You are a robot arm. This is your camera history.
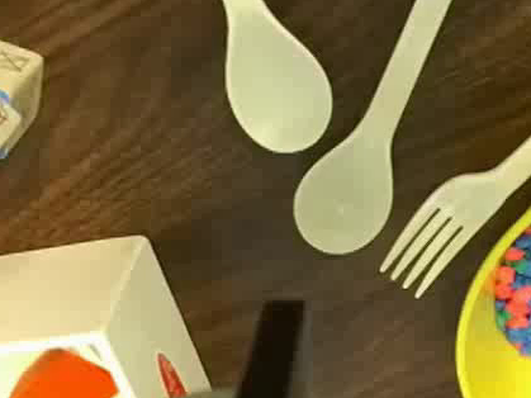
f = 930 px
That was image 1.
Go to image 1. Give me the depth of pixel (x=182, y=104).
35.8 cm

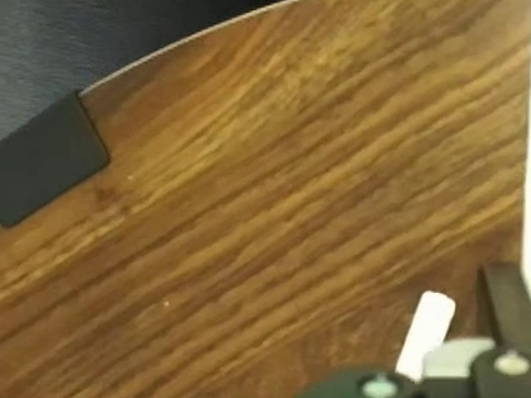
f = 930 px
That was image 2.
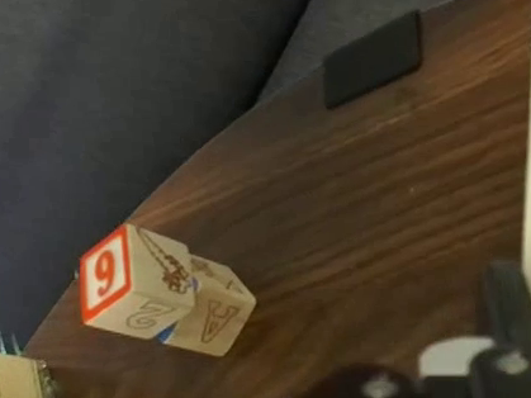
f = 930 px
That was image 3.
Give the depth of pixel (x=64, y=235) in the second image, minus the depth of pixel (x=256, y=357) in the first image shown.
19.9 cm

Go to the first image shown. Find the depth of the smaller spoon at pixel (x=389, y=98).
33.4 cm

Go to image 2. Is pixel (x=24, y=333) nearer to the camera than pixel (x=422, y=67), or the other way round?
pixel (x=422, y=67)

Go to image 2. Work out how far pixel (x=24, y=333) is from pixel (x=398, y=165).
15.0 cm

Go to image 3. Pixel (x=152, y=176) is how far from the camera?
144.0 cm

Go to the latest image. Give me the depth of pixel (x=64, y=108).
140.5 cm

